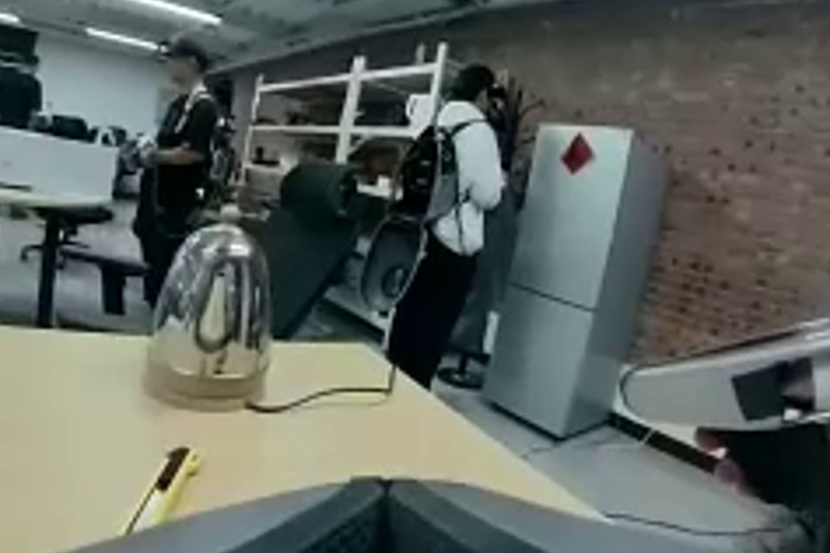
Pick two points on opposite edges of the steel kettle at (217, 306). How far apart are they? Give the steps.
Actual size ≈ 13.5 cm
Edge pixels: (155, 306), (267, 306)
Apparent size = 267 − 155 = 112 px
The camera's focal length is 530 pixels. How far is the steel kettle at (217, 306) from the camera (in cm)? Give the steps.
Distance from the camera = focal length × actual size / apparent size = 530 × 13.5 / 112 = 63.9 cm
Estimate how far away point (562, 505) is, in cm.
51.8
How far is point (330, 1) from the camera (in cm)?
436.4
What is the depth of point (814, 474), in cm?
18.5
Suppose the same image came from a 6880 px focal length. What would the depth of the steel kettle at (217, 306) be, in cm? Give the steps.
Distance from the camera = focal length × actual size / apparent size = 6880 × 13.5 / 112 = 829.3 cm
